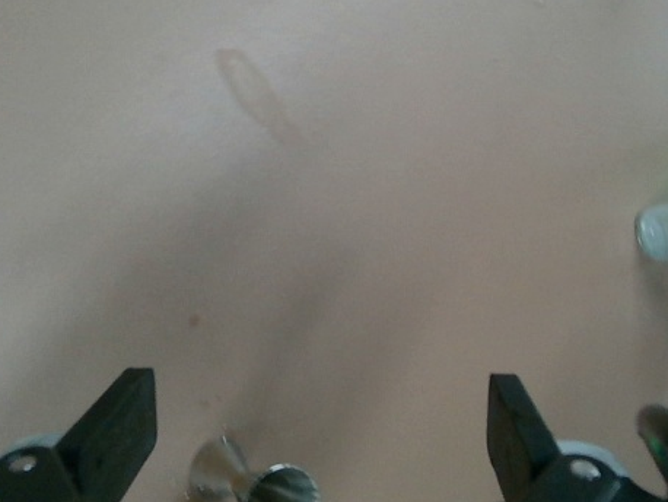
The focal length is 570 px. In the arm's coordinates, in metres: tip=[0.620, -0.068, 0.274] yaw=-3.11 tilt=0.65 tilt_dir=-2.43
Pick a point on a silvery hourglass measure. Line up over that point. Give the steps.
Silvery hourglass measure: pixel (261, 498)
Spot straight below the gripper: (142, 381)
Offset right in the image: about 0.053 m
Offset up in the image: about -0.064 m
Image right, in the arm's axes = (cos(yaw), sin(yaw)) = (cos(-3.11), sin(-3.11)) = (-1.000, -0.032)
Image up, in the arm's axes = (-sin(yaw), cos(yaw)) = (0.032, -1.000)
Move = offset right * image right + offset up * image up = 0.053 * (-1.000, -0.032) + (-0.064) * (0.032, -1.000) = (-0.055, 0.062) m
Target = tip + move = (0.620, -0.068) + (-0.055, 0.062) = (0.565, -0.006) m
Length of the move = sqrt((-0.055)^2 + 0.062^2) = 0.083 m
Lined up before the move (within 0.02 m)? 0.083 >= 0.02, so no
